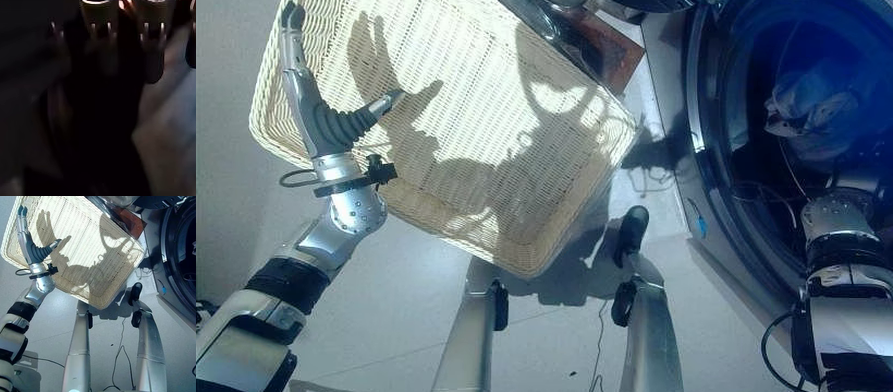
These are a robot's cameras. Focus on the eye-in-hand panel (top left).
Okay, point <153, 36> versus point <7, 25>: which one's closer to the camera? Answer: Point <7, 25>.
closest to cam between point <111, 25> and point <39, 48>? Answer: Point <39, 48>.
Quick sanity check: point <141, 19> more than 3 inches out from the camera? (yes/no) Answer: Yes.
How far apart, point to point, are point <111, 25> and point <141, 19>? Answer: About 0.5 inches.
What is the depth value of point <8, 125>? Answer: About 2.7 inches.
